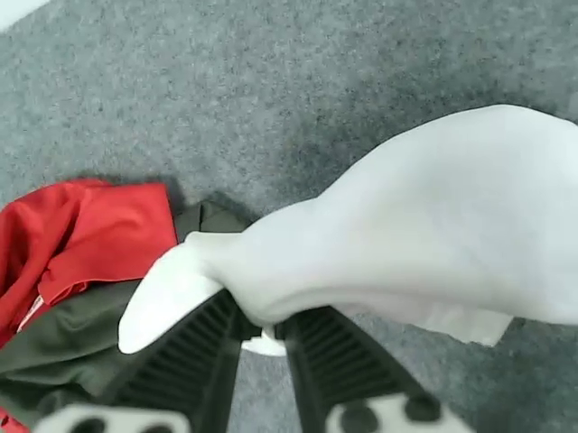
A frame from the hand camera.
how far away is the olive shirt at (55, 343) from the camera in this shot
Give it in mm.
269 millimeters

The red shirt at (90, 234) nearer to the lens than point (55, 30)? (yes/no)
yes

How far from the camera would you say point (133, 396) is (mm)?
81 millimeters

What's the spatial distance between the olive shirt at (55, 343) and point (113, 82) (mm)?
220 millimeters

